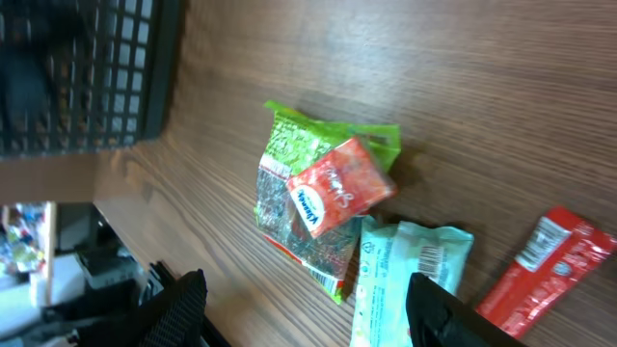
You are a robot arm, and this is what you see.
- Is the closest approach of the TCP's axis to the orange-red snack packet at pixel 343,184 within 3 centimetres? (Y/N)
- N.
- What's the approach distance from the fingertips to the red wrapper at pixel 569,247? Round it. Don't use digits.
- Eight centimetres.
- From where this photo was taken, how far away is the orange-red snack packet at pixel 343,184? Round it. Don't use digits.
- Twenty-three centimetres.
